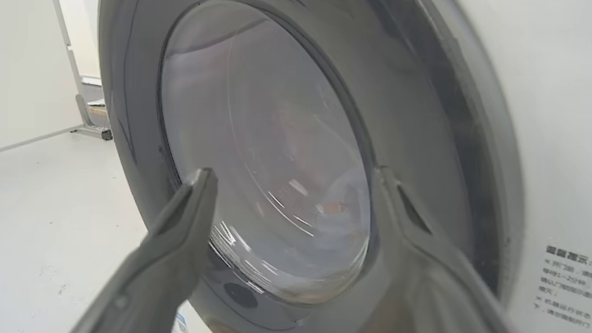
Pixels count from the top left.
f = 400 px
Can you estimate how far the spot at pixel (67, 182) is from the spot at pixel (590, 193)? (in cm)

176.3 cm

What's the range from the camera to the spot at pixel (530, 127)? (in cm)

Somewhere near 22.0 cm.

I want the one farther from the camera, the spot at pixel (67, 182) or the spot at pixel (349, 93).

Probably the spot at pixel (67, 182).

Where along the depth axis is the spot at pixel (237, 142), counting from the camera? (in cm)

46.9 cm.

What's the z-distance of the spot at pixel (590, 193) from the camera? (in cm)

The spot at pixel (590, 193) sits about 21.4 cm away.

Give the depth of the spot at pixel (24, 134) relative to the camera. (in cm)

About 199.2 cm.

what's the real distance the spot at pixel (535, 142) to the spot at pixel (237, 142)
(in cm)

Straight line: 31.9 cm.

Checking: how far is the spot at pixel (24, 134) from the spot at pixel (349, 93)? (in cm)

Roughly 223.2 cm.

